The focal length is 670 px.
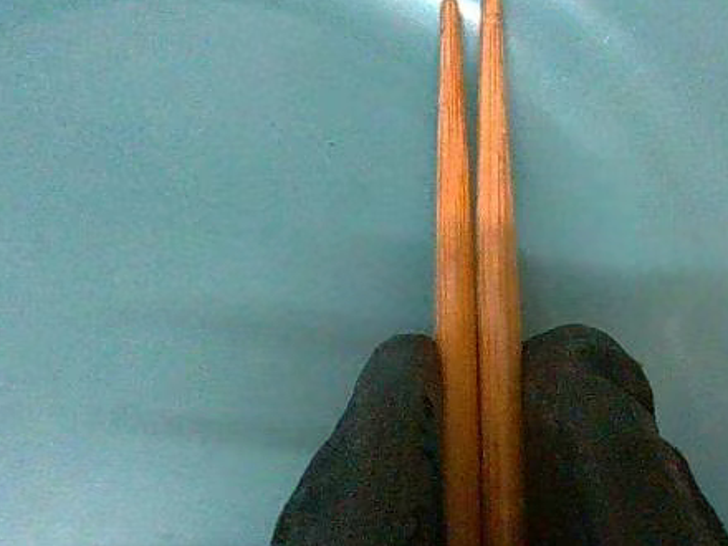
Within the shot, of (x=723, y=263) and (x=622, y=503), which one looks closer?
(x=622, y=503)

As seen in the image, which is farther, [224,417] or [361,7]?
[361,7]

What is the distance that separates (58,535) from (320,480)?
1.73 inches

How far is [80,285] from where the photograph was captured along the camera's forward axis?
0.348 ft

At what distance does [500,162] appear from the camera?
0.350ft

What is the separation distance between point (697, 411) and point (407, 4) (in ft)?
0.299

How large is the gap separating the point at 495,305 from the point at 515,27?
61 mm

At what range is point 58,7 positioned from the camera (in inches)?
4.88

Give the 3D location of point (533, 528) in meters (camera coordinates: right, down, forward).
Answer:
(0.019, 0.029, 0.073)

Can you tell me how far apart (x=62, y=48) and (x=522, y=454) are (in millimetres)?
103

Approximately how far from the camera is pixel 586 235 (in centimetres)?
11.5

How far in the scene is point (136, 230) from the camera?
11.0cm

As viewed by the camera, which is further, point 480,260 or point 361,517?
point 480,260

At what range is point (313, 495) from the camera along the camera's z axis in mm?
69

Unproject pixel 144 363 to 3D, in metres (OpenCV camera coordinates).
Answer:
(-0.032, 0.014, 0.102)

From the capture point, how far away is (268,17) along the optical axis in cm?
12.9

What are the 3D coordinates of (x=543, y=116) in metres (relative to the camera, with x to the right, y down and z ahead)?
(0.033, -0.029, 0.123)

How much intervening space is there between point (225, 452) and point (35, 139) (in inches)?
2.40

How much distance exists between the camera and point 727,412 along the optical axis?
98 mm

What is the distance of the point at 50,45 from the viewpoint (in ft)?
0.400

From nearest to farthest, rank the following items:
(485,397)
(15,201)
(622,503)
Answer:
(622,503) < (485,397) < (15,201)

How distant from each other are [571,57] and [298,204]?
5.8cm

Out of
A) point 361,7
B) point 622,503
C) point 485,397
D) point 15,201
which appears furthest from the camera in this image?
point 361,7
